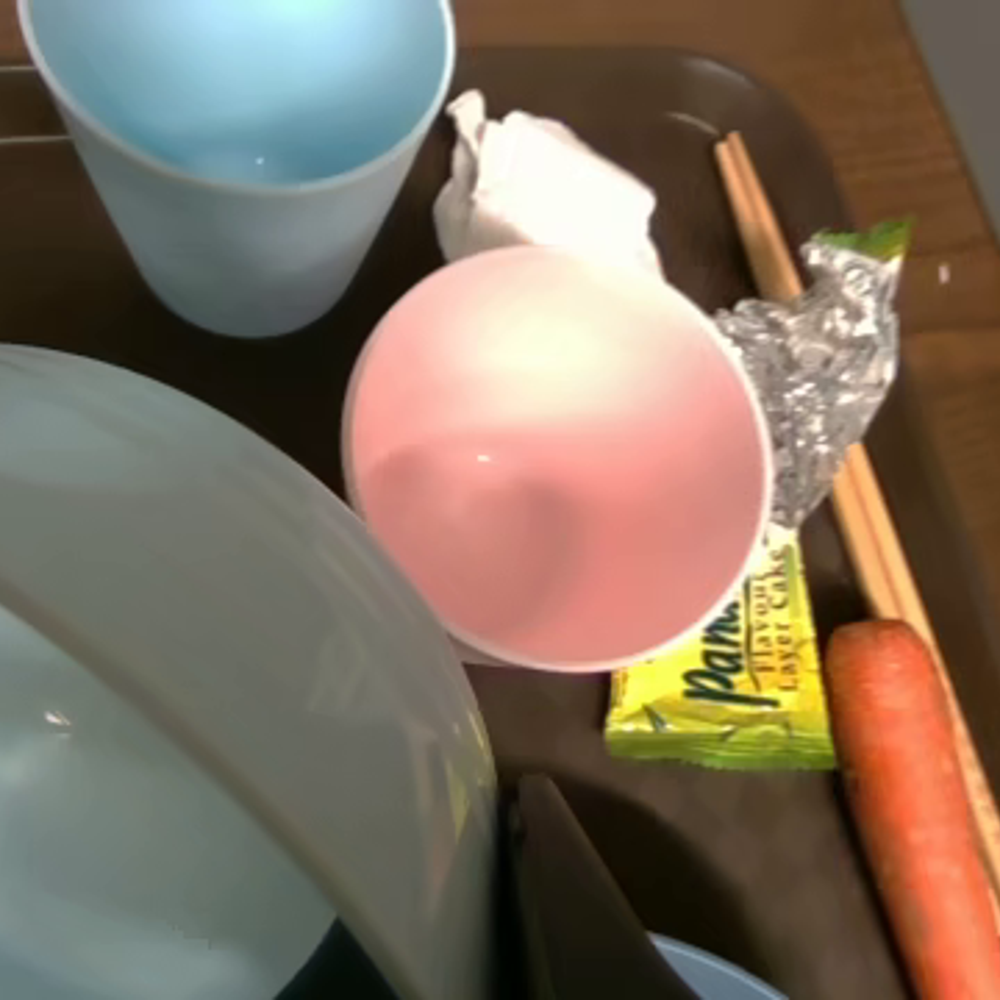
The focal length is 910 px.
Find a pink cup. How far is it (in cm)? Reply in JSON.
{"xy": [518, 345], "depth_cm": 18.1}
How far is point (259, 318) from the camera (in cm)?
21.9
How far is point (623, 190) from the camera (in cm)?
24.6
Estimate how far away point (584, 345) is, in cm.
18.0
